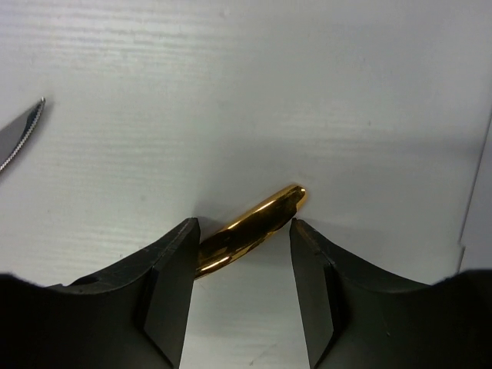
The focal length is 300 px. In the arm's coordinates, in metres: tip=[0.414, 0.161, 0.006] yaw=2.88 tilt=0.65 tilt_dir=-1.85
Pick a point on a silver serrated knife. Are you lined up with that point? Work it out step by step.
Silver serrated knife: pixel (14, 136)
Going straight down, the gripper lands at: (243, 225)
Gap right in the image ≈ -0.107 m
Gap up in the image ≈ 0.045 m
Image right, in the arm's axes = (cos(yaw), sin(yaw)) = (cos(2.88), sin(2.88)) = (-0.966, 0.259)
Image up, in the arm's axes = (-sin(yaw), cos(yaw)) = (-0.259, -0.966)
Move = gap right × image right + gap up × image up = -0.107 × (-0.966, 0.259) + 0.045 × (-0.259, -0.966) = (0.092, -0.071) m
Target = tip + move = (0.414, 0.161) + (0.092, -0.071) = (0.506, 0.090) m
Distance to move = √(0.092² + (-0.071)²) = 0.116 m
Lined up (within 0.02 m)? 0.116 ≥ 0.02, so no
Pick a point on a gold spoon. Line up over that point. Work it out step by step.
Gold spoon: pixel (260, 222)
Going straight down, the gripper lands at: (243, 225)
Gap right in the image ≈ 0.009 m
Gap up in the image ≈ 0.002 m
Image right, in the arm's axes = (cos(yaw), sin(yaw)) = (cos(2.88), sin(2.88)) = (-0.966, 0.259)
Image up, in the arm's axes = (-sin(yaw), cos(yaw)) = (-0.259, -0.966)
Move = gap right × image right + gap up × image up = 0.009 × (-0.966, 0.259) + 0.002 × (-0.259, -0.966) = (-0.009, 0.000) m
Target = tip + move = (0.414, 0.161) + (-0.009, 0.000) = (0.405, 0.161) m
Distance to move = √((-0.009)² + 0.000²) = 0.009 m
Lined up already (within 0.02 m)? 0.009 < 0.02, so yes
